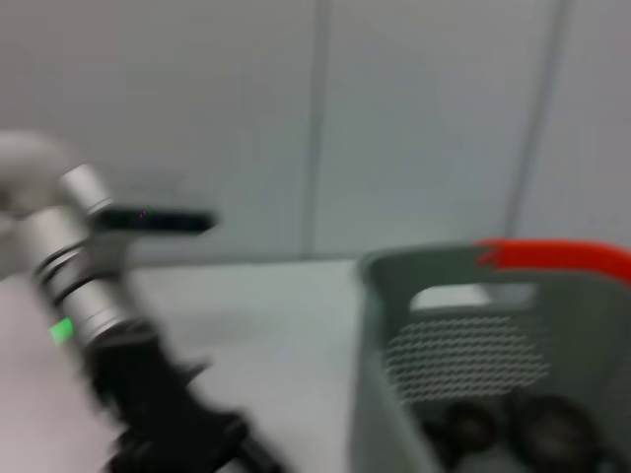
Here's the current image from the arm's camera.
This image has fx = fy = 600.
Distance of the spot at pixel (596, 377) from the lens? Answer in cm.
Depth: 57 centimetres.
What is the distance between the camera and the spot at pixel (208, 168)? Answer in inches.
28 inches from the camera.
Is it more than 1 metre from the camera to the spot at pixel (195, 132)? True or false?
false
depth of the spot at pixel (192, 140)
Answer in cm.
I'd say 69 centimetres.
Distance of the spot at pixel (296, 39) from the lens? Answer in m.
That's 0.66 metres.
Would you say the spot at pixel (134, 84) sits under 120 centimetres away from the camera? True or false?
true
